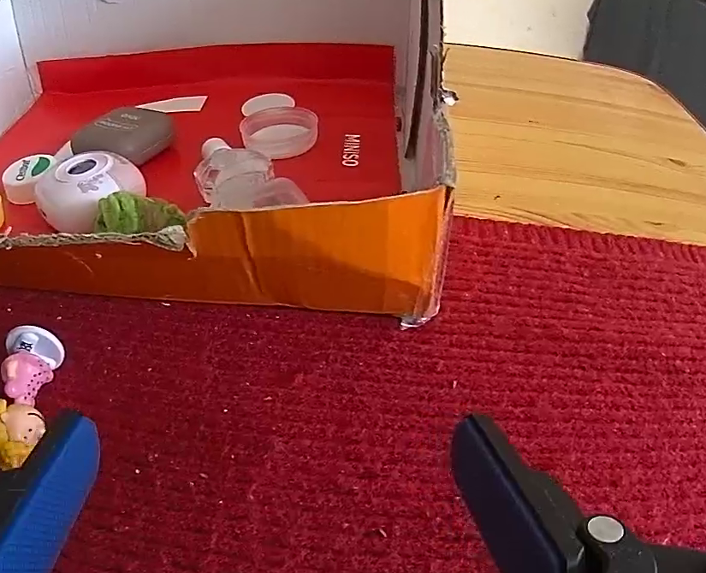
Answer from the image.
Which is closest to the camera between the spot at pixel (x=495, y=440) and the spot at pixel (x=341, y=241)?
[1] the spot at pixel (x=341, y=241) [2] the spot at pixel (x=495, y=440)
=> 2
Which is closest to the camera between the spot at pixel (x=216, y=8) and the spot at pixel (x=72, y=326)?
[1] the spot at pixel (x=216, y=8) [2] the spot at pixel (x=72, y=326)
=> 2
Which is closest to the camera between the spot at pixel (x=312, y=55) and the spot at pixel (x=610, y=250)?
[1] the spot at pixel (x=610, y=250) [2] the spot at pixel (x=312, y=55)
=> 1
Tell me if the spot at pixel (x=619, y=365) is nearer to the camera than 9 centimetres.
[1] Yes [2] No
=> 2
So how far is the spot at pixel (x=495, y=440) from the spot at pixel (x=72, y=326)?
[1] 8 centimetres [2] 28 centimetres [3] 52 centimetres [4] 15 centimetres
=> 4
